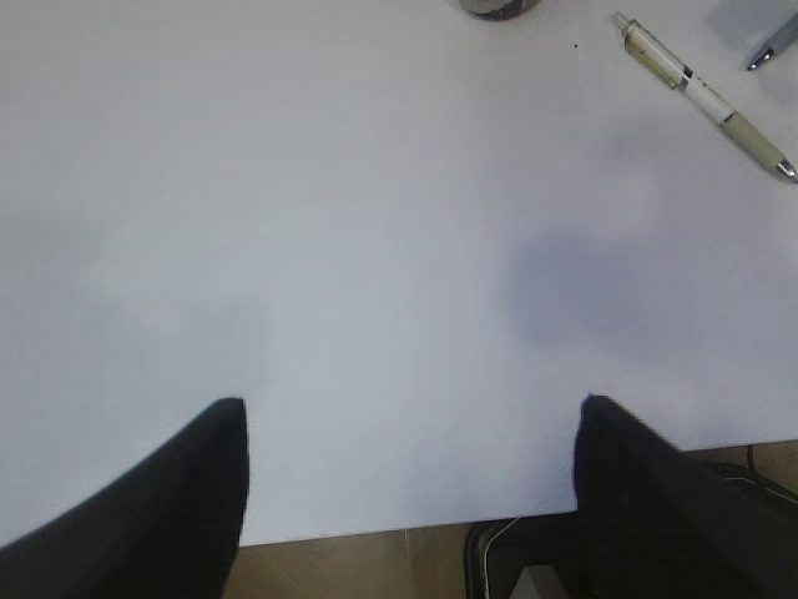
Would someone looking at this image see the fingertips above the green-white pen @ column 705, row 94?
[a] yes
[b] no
[b]
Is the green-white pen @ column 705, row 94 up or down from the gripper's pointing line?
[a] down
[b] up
[b]
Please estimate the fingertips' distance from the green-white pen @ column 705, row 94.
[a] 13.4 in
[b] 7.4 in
[a]
